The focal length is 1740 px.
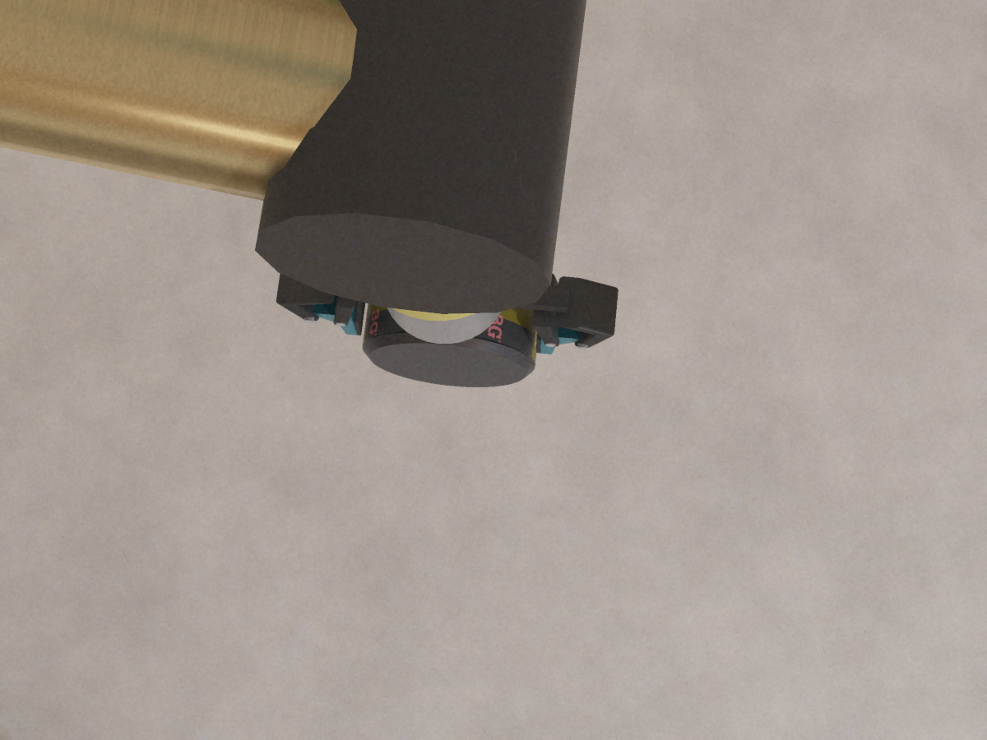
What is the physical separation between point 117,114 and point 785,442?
0.671 m

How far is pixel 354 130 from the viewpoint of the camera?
550 millimetres

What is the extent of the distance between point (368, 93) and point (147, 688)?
64.1cm

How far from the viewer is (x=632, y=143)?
1.188 m

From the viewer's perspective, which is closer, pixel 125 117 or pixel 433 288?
pixel 125 117

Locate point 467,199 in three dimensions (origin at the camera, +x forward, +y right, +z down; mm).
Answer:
(546, -8, -54)

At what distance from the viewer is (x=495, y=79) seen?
1.833ft

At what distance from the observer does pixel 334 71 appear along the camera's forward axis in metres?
0.556

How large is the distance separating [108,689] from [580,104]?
0.499m

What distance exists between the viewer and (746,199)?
1176 mm

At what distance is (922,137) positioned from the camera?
3.893ft

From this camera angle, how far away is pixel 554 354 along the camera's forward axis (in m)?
1.149

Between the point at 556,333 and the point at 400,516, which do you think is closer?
the point at 556,333

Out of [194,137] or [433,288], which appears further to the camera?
[433,288]

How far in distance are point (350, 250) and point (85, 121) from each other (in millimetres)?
94

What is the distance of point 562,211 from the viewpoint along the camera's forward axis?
3.856 ft

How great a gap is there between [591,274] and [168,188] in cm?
29.4

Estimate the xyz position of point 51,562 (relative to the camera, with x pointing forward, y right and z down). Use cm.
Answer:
(111.7, -28.4, 12.4)

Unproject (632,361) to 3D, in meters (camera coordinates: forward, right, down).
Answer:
(1.147, 0.092, -0.006)

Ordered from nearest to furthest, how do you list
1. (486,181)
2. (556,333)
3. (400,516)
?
(486,181)
(556,333)
(400,516)

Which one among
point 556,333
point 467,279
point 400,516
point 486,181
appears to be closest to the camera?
point 486,181

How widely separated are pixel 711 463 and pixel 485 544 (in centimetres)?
15.6

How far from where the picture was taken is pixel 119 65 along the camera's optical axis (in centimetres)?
54.4
